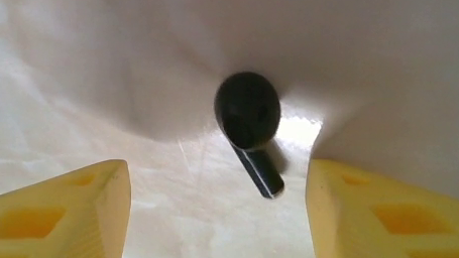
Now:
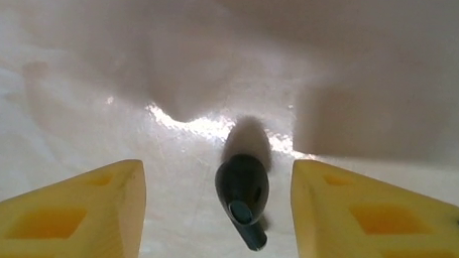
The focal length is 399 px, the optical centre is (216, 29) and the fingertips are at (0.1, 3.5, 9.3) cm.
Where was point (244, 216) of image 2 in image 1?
[244, 138]
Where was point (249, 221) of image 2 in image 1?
[251, 145]
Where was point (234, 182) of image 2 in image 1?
[237, 103]
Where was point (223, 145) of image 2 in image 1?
[225, 63]
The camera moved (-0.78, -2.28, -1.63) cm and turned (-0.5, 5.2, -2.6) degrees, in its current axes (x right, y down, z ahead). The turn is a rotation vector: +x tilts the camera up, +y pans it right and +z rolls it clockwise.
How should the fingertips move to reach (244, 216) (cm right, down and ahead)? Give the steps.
Same point in image 1: (244, 138)
Lens distortion: small
With the camera's turn undone = (244, 138) rotated by (0.5, -5.2, 2.6) degrees = (203, 134)
Shift in y = 134 - 216 = -82 px
Pixels from centre = 134 - 29 = 105 px
Depth = (focal length · move down - pixels from centre · move ahead) / shift = (399 · (-2.28) - 105 · (-1.63)) / (-82) = (-909.72 - (-171.15)) / (-82) = -738.57 / (-82) = 9.0 cm
Right of the camera = (x - centre x) · depth / focal length = (244 - 216) · 9.0 / 399 = 0.6 cm
Down from the camera = (y - centre y) · depth / focal length = (216 - 29) · 9.0 / 399 = 4.2 cm
Offset = (right, down, depth) - fingertips = (0.6, 4.2, 9.0) - (0.1, 3.5, 9.3) = (0.5, 0.7, -0.3) cm
Would the fingertips close on that exact spot? yes
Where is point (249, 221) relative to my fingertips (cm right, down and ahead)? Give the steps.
Same point in image 1: (251, 145)
Lens distortion: small
With the camera's turn undone = (251, 145) rotated by (0.5, -5.2, 2.6) degrees = (209, 142)
Shift in y = 142 - 221 = -79 px
Pixels from centre = 142 - 29 = 113 px
Depth = (focal length · move down - pixels from centre · move ahead) / shift = (399 · (-2.28) - 113 · (-1.63)) / (-79) = (-909.72 - (-184.19)) / (-79) = -725.53 / (-79) = 9.2 cm
Right of the camera = (x - centre x) · depth / focal length = (249 - 216) · 9.2 / 399 = 0.8 cm
Down from the camera = (y - centre y) · depth / focal length = (221 - 29) · 9.2 / 399 = 4.4 cm
Offset = (right, down, depth) - fingertips = (0.8, 4.4, 9.2) - (0.1, 3.5, 9.3) = (0.7, 0.9, -0.1) cm
Would the fingertips close on that exact spot? yes
